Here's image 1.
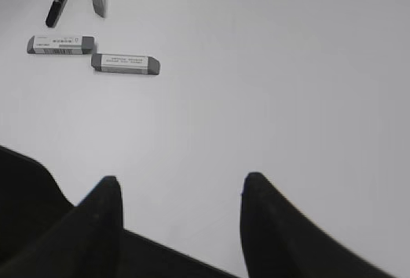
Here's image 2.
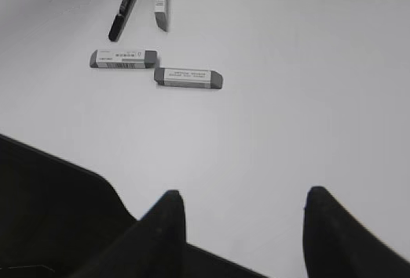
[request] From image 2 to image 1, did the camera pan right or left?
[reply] right
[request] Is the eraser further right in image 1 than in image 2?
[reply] no
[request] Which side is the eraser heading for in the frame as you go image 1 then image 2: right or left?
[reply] right
